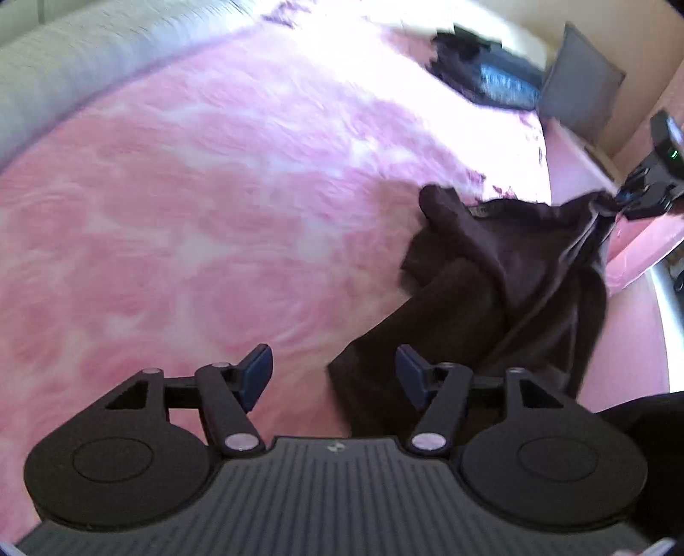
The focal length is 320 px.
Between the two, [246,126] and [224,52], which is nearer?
[246,126]

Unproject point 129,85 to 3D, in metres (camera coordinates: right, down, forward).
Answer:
(-0.374, -0.348, 0.394)

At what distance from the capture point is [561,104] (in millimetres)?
758

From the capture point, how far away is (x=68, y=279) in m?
0.221

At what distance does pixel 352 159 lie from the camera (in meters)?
0.410

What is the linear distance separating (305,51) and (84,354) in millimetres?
743

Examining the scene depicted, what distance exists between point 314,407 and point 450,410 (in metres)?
0.180

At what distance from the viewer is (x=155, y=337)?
227 mm

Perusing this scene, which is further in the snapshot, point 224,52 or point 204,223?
point 224,52

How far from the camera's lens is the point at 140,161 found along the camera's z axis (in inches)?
12.43

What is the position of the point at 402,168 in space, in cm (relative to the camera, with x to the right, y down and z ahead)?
(9.1, -16.1, 43.1)

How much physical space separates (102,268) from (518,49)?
4.657 ft

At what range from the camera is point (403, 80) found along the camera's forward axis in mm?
639

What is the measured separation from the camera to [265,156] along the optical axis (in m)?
0.369

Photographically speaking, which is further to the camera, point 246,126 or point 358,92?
point 358,92

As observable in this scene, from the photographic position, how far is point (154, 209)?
0.288m

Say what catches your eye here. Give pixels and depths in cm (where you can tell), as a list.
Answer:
- dark cloth (505, 274)
- bed (214, 193): 31.9 cm

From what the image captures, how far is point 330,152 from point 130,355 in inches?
13.44
